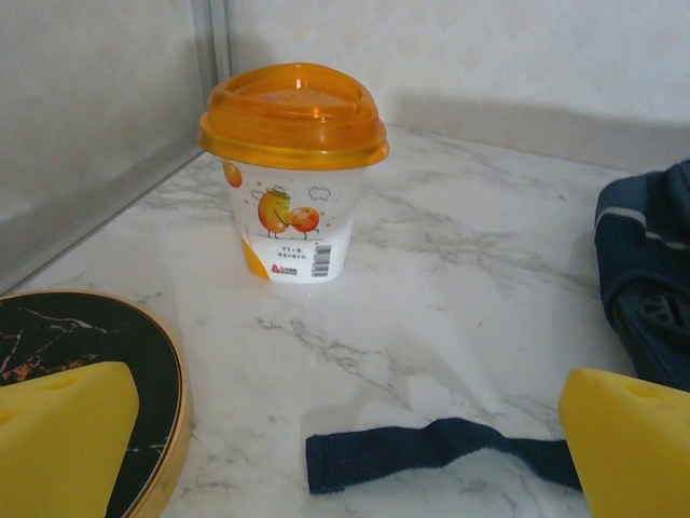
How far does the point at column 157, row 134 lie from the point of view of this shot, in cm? Somewhere near 44.5 centimetres.
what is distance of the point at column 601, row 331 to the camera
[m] Approximately 0.257 metres.
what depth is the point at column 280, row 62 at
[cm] Close to 49.0 centimetres.
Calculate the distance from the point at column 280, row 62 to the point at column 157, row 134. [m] It comes to 0.164 metres.
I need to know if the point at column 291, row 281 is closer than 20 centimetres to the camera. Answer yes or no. No.
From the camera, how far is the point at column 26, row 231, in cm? I'd estimate 32.4 centimetres.
